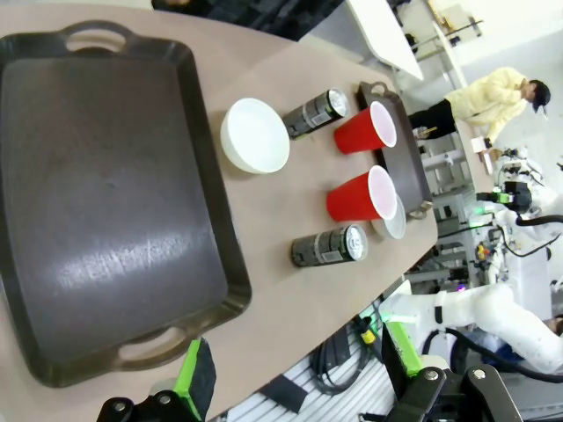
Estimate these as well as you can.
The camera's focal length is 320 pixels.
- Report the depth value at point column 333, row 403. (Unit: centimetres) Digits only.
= 70.9
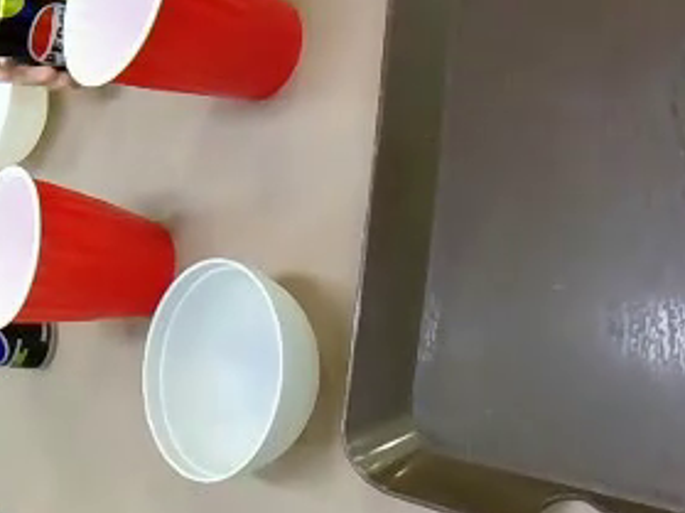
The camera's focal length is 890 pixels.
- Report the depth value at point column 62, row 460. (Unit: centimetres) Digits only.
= 62.1
